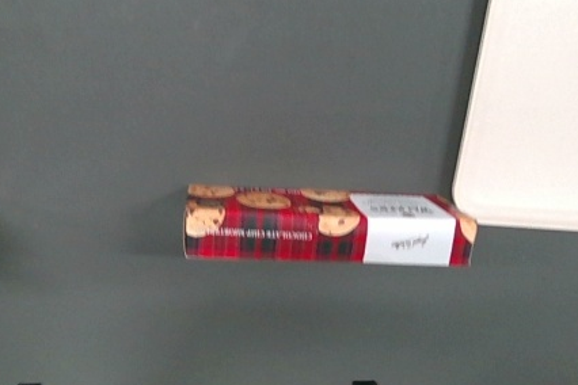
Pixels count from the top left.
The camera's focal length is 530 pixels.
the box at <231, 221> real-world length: 23.5 centimetres
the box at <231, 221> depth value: 40.4 centimetres
